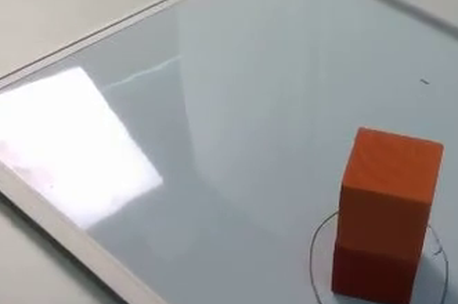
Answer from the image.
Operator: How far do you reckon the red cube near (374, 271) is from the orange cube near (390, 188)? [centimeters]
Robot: ~6.8 centimeters
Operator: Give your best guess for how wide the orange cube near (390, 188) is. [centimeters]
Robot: ~4.8 centimeters
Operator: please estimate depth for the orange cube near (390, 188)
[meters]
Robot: ~0.448 meters
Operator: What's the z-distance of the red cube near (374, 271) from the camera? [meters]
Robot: ~0.494 meters
